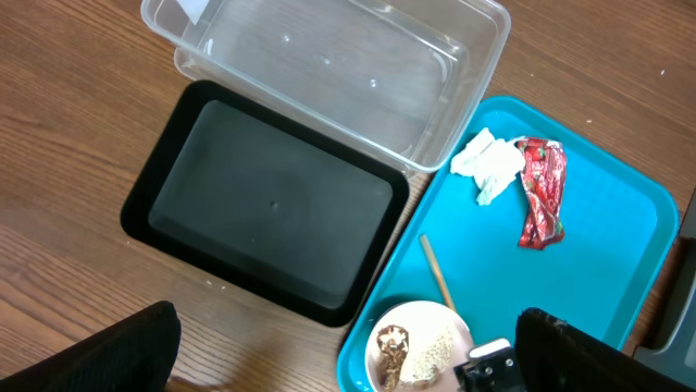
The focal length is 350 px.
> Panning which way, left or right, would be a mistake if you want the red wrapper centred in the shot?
Left.
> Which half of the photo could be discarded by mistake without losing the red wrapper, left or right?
Left.
